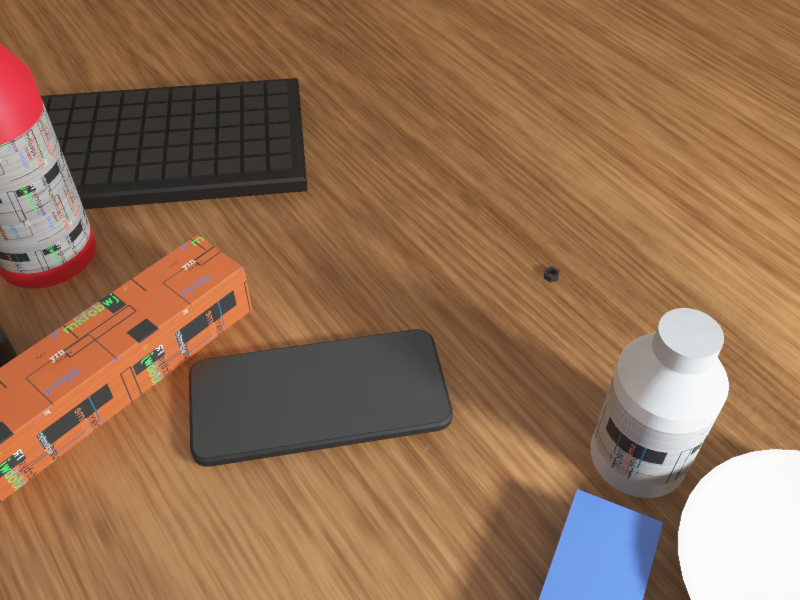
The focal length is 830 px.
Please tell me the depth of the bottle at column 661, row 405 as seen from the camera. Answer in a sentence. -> The depth is 0.397 metres.
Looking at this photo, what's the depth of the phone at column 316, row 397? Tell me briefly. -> Maybe 0.487 metres.
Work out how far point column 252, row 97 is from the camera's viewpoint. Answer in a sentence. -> The depth is 0.666 metres.
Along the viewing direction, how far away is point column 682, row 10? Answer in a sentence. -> It's roughly 0.789 metres from the lens.
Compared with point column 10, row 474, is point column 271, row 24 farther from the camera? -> Yes.
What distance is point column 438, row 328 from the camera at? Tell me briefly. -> About 0.533 metres from the camera.
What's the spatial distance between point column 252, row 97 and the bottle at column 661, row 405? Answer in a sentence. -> It comes to 0.421 metres.
